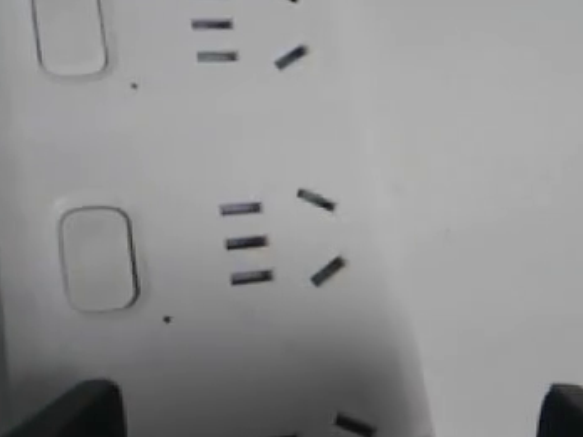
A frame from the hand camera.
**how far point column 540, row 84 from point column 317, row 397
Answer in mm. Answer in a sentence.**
The actual distance between point column 540, row 84 and point column 317, row 397 is close to 110 millimeters.

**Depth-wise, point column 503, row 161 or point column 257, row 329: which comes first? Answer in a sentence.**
Of point column 503, row 161 and point column 257, row 329, the lower depth value goes to point column 257, row 329.

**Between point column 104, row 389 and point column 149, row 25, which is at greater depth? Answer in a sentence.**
Of point column 104, row 389 and point column 149, row 25, the one sitting further away is point column 149, row 25.

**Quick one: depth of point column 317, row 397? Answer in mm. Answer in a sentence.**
In camera coordinates, point column 317, row 397 has a depth of 142 millimeters.

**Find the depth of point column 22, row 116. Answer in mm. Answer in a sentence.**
Point column 22, row 116 appears at a camera distance of 142 millimeters.

